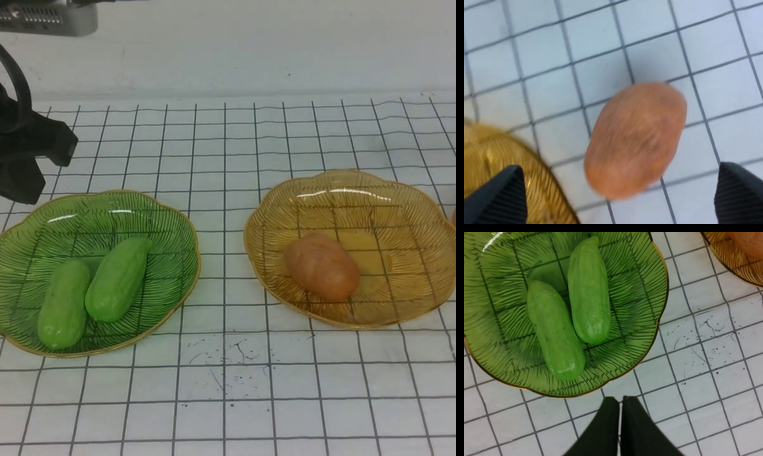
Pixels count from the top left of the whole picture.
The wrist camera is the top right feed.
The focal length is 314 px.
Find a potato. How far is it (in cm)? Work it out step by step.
Location: (634, 139)
Opposite edges: (593, 127), (675, 153)
Size in pixels = sqrt((675 - 593)**2 + (153 - 127)**2) = 86 px
True size ~ 5.7 cm
Distance = focal length * true size / size in pixels = 314 * 5.7 / 86 = 20.8 cm
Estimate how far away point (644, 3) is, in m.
0.267
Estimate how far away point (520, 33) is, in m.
0.280
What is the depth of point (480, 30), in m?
0.288
